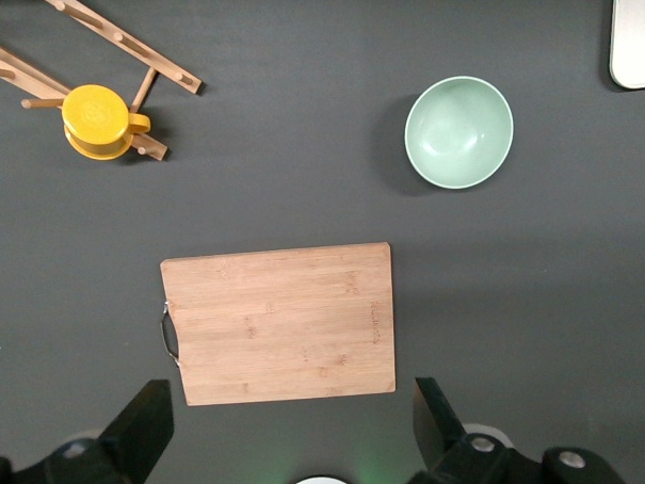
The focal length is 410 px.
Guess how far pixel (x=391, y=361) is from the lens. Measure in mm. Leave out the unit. 625
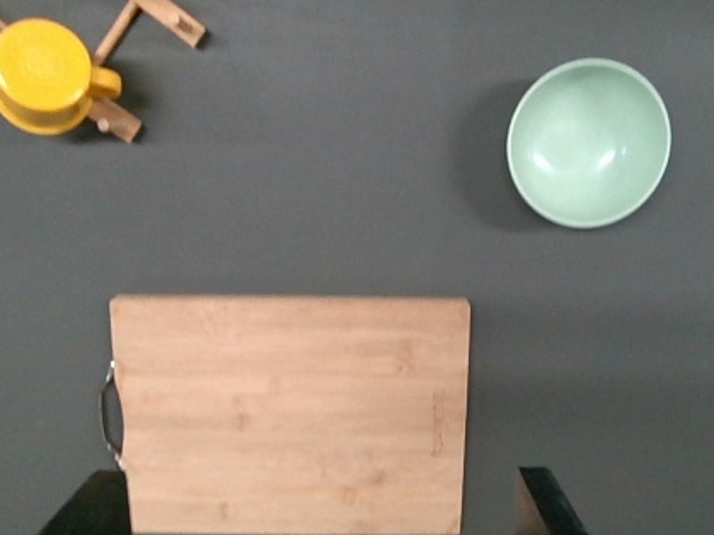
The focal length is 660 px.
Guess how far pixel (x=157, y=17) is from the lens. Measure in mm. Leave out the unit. 542
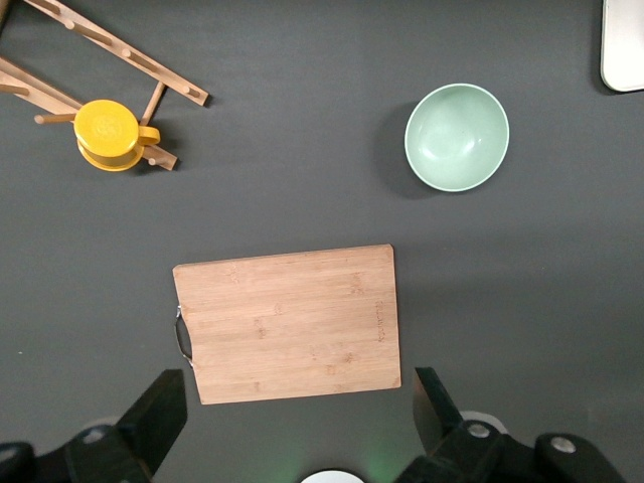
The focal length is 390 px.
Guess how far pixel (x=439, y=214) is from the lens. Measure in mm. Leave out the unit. 572
